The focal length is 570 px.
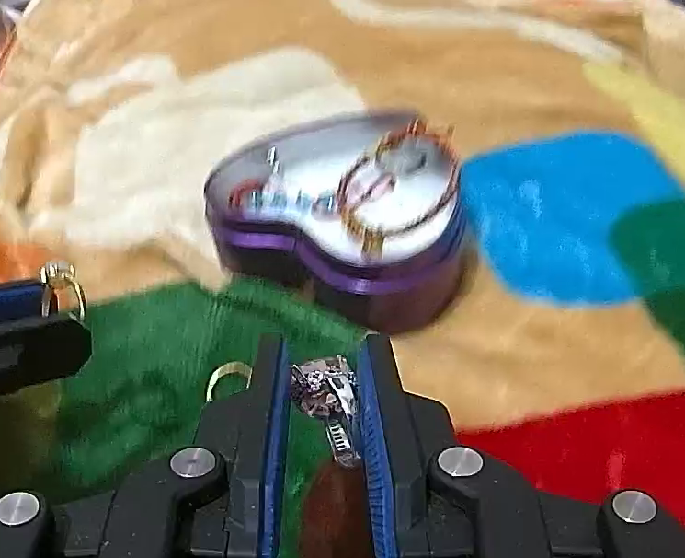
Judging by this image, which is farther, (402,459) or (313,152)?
(313,152)

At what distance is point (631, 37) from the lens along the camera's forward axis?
15.69 inches

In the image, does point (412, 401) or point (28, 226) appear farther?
point (28, 226)

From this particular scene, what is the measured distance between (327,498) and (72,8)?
2.046ft

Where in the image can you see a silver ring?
(333, 401)

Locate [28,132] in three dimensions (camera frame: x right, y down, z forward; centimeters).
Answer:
(-20.7, -9.2, 32.4)

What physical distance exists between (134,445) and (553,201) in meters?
0.188

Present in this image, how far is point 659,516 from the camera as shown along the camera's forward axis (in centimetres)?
6.7

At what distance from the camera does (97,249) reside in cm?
24.6

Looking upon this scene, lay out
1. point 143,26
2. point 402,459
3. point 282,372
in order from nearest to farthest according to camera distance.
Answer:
point 402,459 < point 282,372 < point 143,26

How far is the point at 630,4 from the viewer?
41.0 centimetres

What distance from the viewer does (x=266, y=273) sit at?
0.692ft

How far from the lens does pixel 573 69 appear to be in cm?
28.9

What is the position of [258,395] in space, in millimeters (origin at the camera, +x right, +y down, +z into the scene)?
(-15, 21, 100)

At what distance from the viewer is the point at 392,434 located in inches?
3.53

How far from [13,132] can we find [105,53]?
0.313 ft

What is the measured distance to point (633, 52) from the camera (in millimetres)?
398

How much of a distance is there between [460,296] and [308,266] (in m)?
0.056
